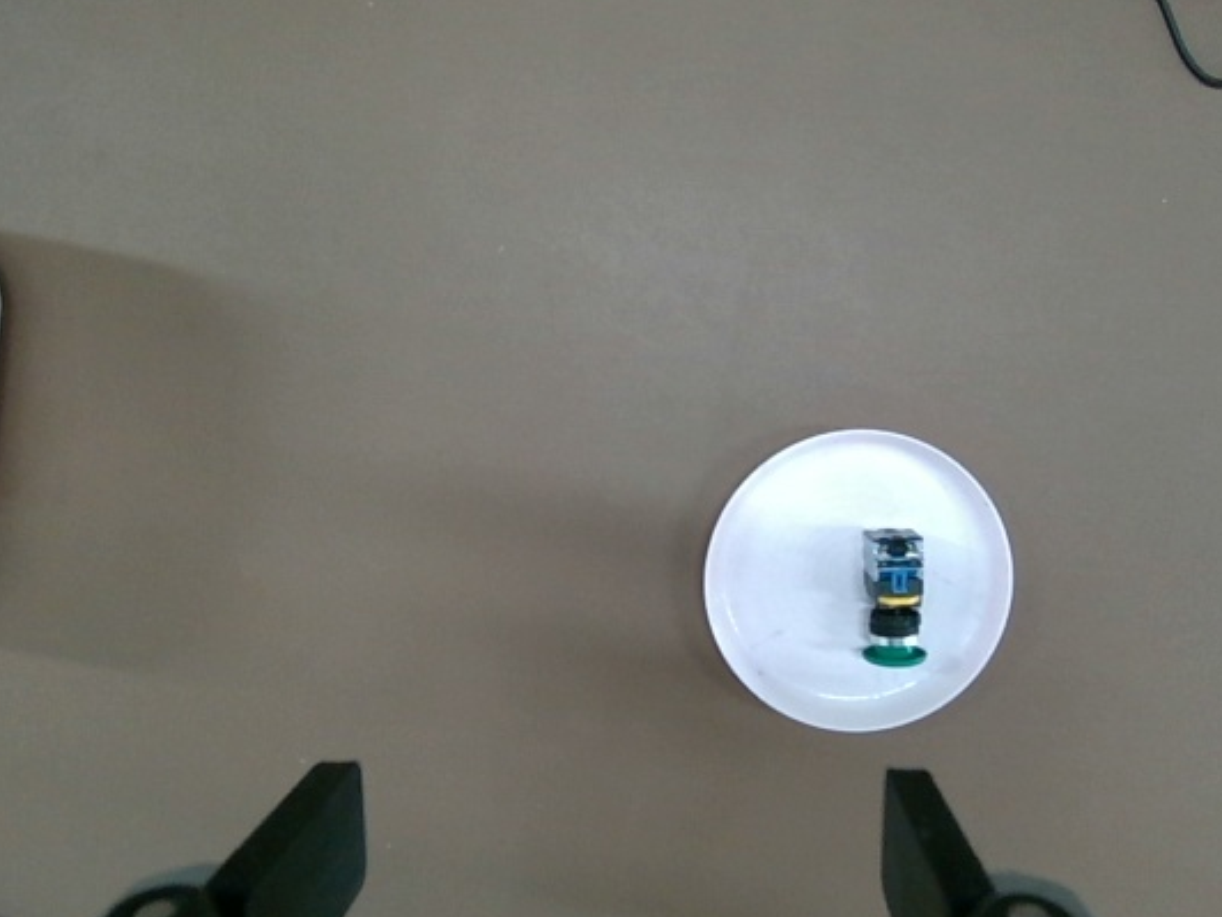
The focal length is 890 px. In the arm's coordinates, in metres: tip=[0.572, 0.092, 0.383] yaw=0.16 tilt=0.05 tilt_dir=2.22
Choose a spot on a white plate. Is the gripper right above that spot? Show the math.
White plate: pixel (784, 564)
Spot straight below the gripper: (682, 518)
Gap right in the picture: about 0.062 m
Gap up in the picture: about -0.027 m
Picture right, in the arm's axes = (cos(yaw), sin(yaw)) = (cos(0.16), sin(0.16)) = (0.987, 0.159)
Picture up, in the arm's axes = (-sin(yaw), cos(yaw)) = (-0.159, 0.987)
Move = gap right * picture right + gap up * picture up = 0.062 * (0.987, 0.159) + (-0.027) * (-0.159, 0.987) = (0.065, -0.017) m
Goal = tip + move = (0.572, 0.092) + (0.065, -0.017) = (0.637, 0.075) m
Length of the move = sqrt(0.065^2 + (-0.017)^2) = 0.067 m
Lined up (within 0.02 m)? 0.067 >= 0.02, so no
